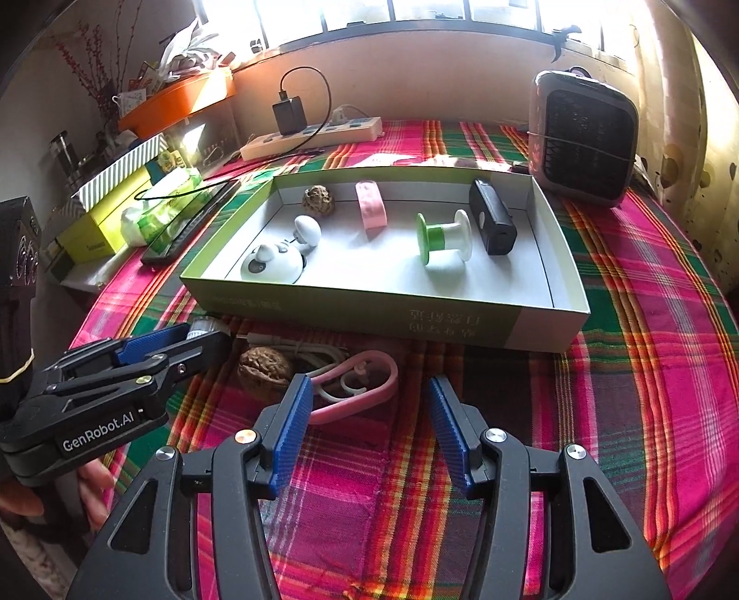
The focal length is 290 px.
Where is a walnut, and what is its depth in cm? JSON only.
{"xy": [319, 203], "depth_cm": 22.1}
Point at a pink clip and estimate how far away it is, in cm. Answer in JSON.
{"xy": [368, 192], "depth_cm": 21.2}
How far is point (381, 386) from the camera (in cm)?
12.0
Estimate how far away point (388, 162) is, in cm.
30.4
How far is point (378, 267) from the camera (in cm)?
18.9
